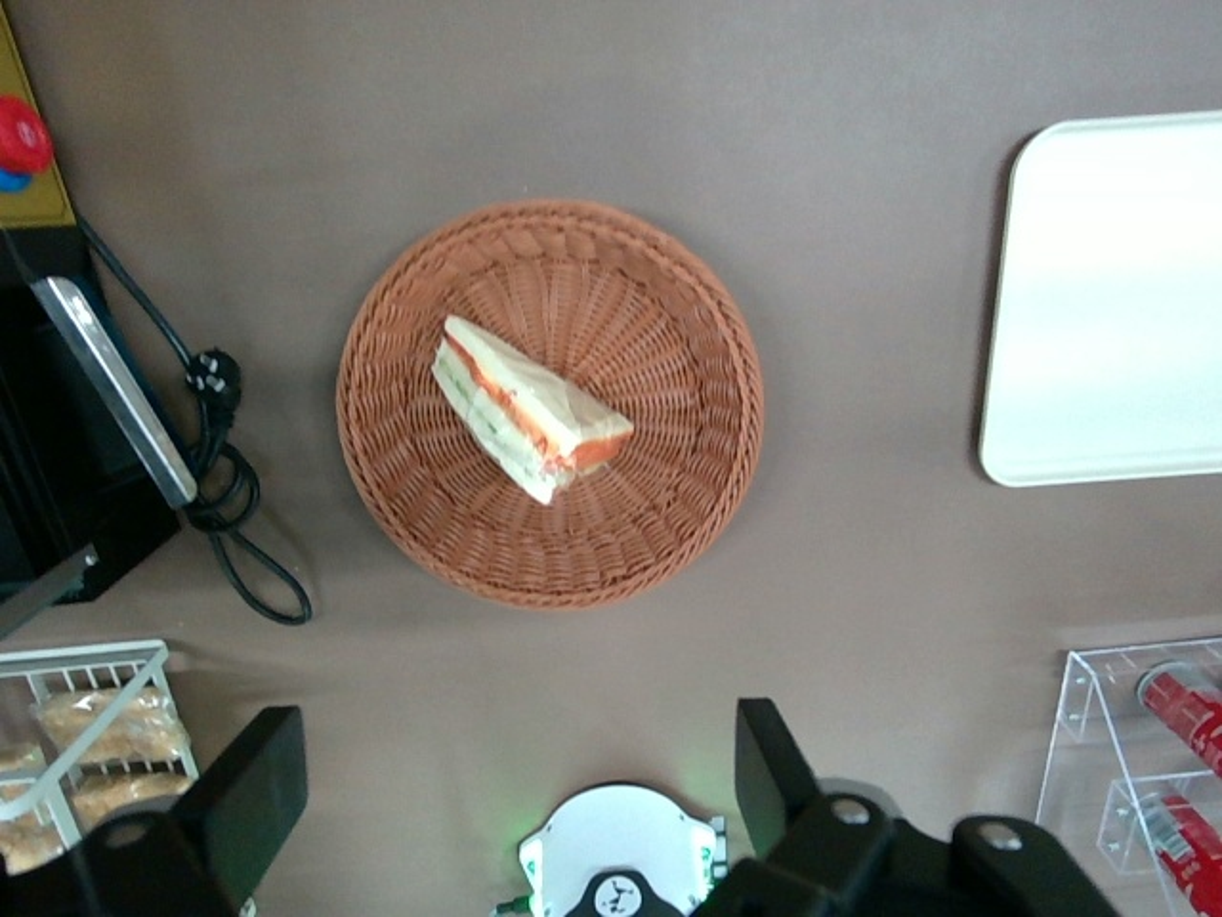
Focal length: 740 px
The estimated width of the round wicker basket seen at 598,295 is 29 cm.
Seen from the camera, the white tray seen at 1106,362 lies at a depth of 56 cm.
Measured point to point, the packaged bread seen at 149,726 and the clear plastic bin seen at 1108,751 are 86 cm apart.
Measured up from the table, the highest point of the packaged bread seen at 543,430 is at 13 cm.
